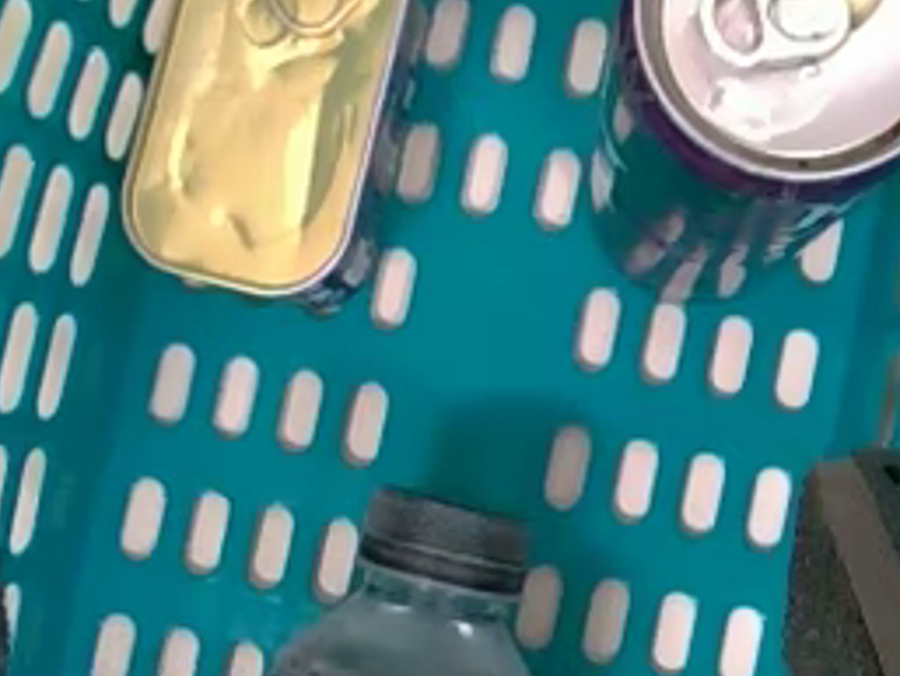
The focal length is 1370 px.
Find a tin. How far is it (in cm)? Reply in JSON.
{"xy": [257, 183], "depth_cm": 32.3}
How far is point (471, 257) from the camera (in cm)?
36.9
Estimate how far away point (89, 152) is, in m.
0.336
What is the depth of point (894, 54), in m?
0.215
